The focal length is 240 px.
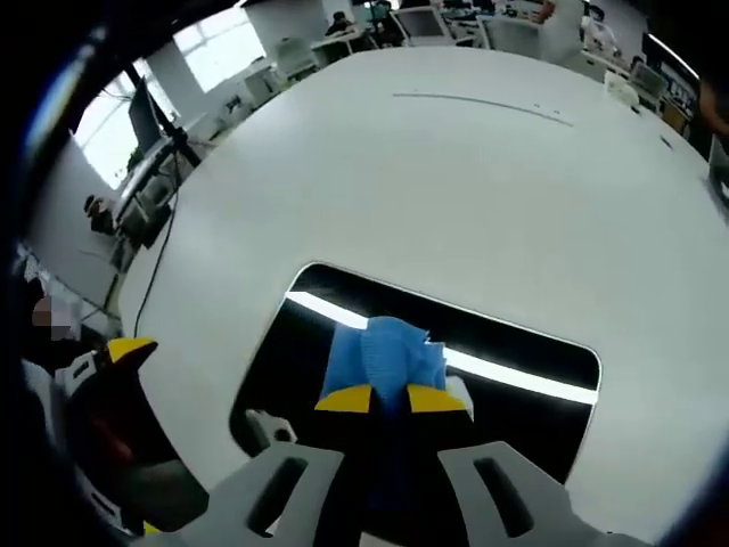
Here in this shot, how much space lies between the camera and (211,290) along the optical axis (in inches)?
8.06

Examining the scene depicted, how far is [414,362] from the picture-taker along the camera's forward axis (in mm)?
111

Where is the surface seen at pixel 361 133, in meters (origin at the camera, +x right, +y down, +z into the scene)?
(-0.022, -0.187, 0.269)

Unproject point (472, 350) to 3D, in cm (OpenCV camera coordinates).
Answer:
(5.3, 4.1, 12.7)

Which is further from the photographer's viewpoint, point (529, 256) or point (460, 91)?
point (460, 91)

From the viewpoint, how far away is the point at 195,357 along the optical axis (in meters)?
0.173

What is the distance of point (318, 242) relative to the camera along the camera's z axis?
19.6cm

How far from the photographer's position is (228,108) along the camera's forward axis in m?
3.057

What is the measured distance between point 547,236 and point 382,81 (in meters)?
0.463

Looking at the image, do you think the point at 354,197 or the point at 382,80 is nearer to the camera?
the point at 354,197

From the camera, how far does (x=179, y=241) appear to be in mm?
276

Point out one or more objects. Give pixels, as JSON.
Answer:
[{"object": "mirror", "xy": [524, 342]}]

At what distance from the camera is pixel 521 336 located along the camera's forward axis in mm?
122

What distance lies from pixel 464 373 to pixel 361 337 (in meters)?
0.061

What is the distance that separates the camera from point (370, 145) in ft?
0.819

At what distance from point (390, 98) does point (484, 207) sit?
0.289m

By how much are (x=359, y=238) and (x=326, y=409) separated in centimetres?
13.3
